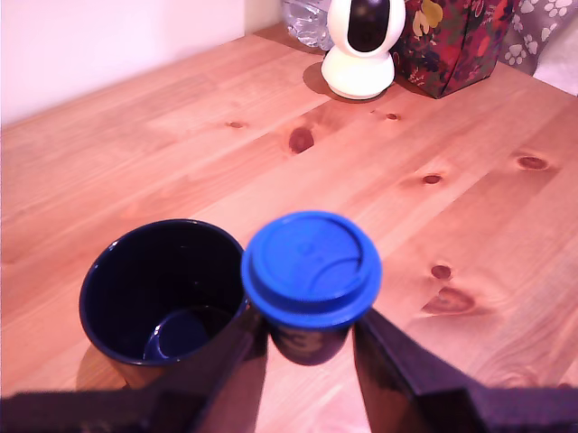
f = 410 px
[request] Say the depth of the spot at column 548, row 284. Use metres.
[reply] 0.31
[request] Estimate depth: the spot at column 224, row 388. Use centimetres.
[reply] 9
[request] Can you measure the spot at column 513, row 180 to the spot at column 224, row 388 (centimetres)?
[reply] 38
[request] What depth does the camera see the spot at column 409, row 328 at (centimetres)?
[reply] 29
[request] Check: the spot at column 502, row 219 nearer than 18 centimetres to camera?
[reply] no
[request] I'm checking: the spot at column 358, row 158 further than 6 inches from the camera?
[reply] yes
